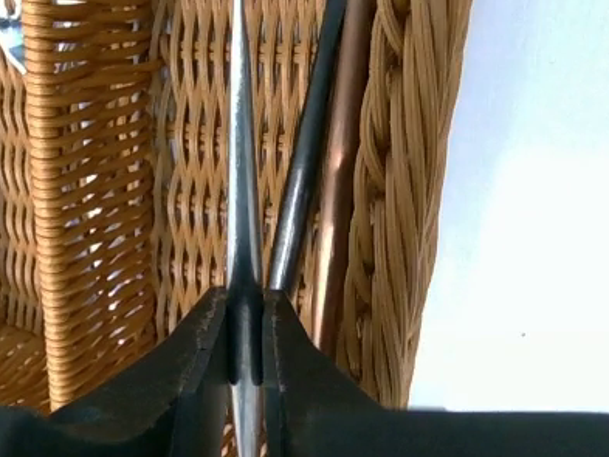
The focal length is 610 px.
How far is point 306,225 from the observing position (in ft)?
0.64

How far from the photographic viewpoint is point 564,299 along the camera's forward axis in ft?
0.57

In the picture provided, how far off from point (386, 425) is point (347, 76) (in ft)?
0.48

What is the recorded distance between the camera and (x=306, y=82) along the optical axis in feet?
0.60

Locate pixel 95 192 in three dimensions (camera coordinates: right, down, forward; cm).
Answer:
(-6.4, -1.1, 18.2)

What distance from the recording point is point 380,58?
11.7 centimetres

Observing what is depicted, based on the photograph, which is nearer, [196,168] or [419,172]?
[419,172]

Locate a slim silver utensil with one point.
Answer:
[236, 93]

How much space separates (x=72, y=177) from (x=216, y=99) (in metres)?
0.05

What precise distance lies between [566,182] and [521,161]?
13mm

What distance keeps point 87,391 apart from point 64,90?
0.328 feet

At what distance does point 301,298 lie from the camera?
0.21 m

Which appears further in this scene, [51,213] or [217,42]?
[217,42]

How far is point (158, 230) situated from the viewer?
218mm

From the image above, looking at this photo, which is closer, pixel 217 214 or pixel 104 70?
pixel 104 70

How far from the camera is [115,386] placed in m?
0.09

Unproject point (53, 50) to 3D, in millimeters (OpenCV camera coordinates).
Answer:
(-65, -47, 154)

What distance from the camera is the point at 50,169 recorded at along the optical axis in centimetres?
16.3
